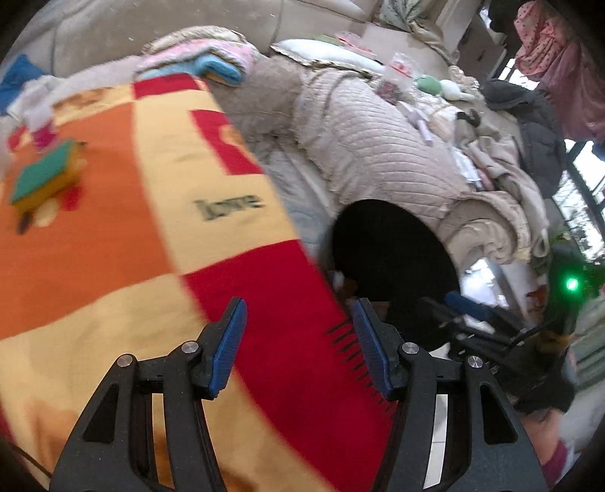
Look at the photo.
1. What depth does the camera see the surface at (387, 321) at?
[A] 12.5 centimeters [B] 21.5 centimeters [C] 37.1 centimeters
C
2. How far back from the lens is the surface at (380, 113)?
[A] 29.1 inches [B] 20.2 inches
A
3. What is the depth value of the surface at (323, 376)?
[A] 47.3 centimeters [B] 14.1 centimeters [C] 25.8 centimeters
B
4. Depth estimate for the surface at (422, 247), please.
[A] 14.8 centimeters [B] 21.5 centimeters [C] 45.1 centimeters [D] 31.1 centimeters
D
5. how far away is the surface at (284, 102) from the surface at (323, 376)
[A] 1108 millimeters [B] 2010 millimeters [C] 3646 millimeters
A
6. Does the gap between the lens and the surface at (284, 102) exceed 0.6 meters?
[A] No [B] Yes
B
